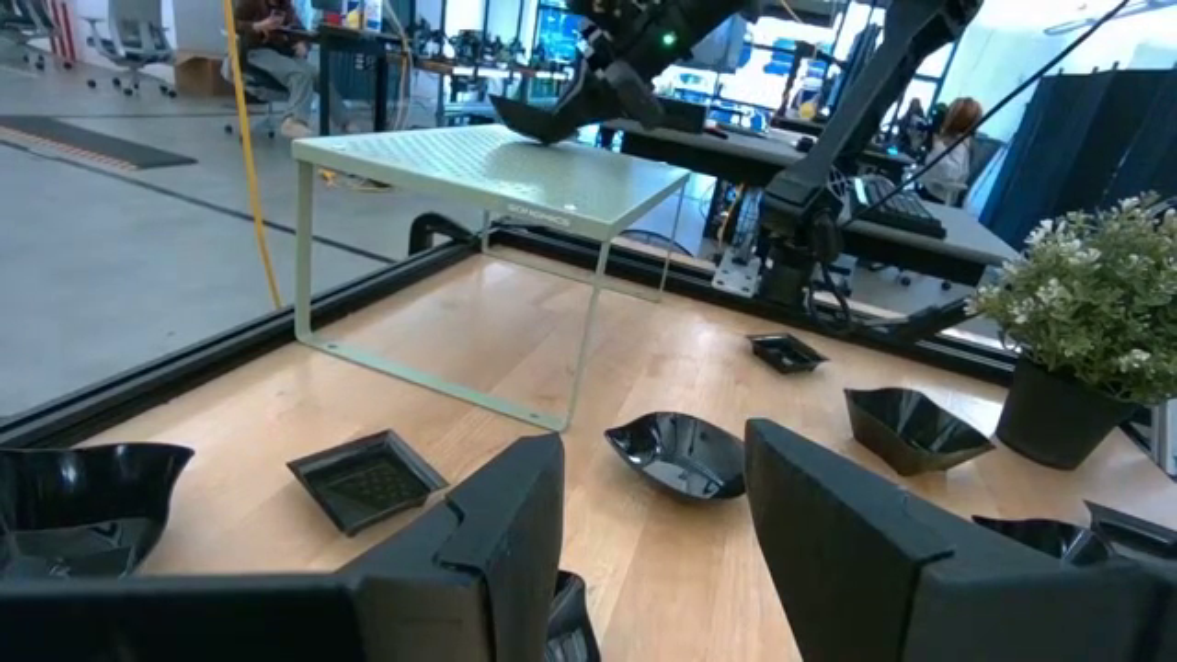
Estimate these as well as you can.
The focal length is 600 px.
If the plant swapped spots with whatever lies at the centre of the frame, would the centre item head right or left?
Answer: right
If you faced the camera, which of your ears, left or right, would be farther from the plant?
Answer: right
